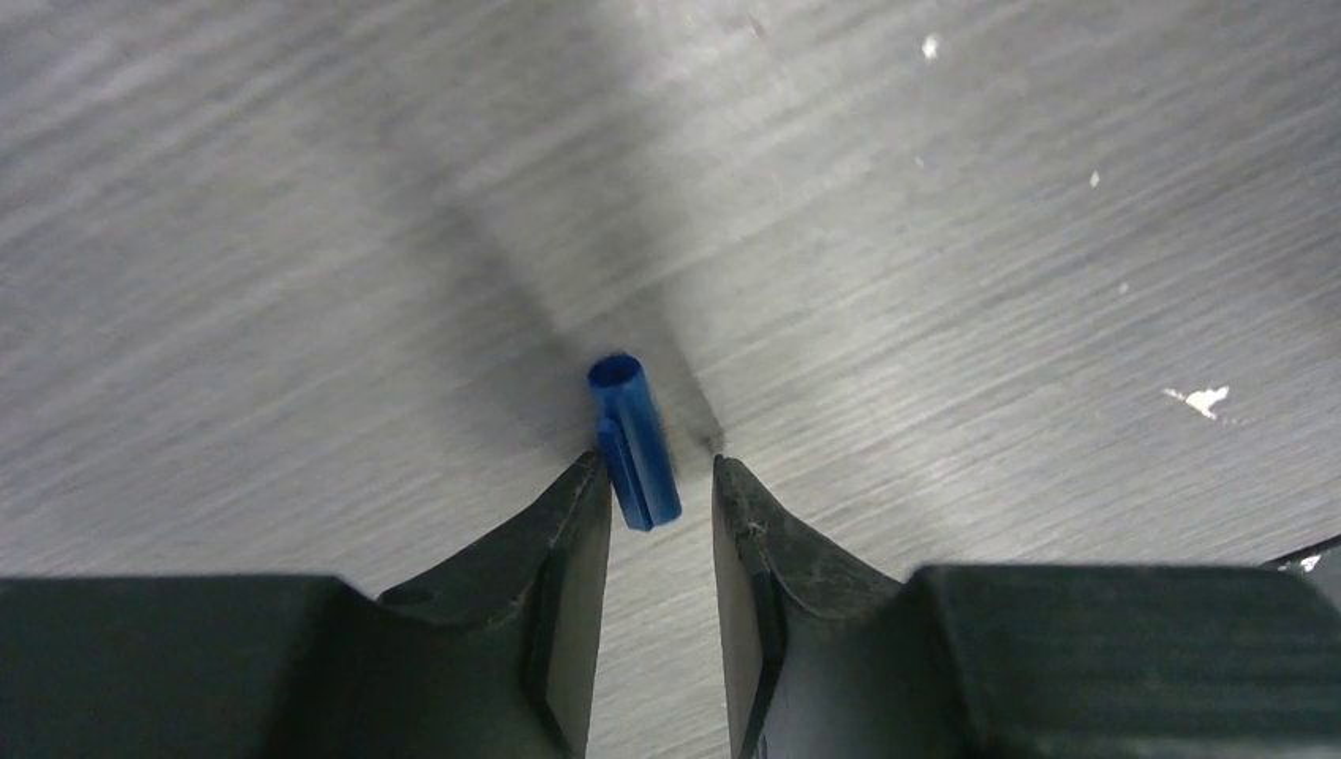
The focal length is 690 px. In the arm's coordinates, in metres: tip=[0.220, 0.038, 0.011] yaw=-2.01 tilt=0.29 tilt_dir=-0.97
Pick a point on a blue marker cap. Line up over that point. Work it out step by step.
Blue marker cap: at (630, 438)
Spot straight below the gripper: (659, 465)
Offset right in the picture: about -0.006 m
Offset up in the picture: about 0.010 m
Picture right, in the arm's axes = (cos(yaw), sin(yaw)) = (cos(-2.01), sin(-2.01)) = (-0.425, -0.905)
Picture up, in the arm's axes = (-sin(yaw), cos(yaw)) = (0.905, -0.425)
Move = offset right * picture right + offset up * picture up = -0.006 * (-0.425, -0.905) + 0.010 * (0.905, -0.425) = (0.012, 0.001) m
New position = tip + move = (0.220, 0.038) + (0.012, 0.001) = (0.232, 0.039) m
Length of the move = sqrt(0.012^2 + 0.001^2) = 0.012 m
Lined up already (within 0.02 m)? 0.012 < 0.02, so yes
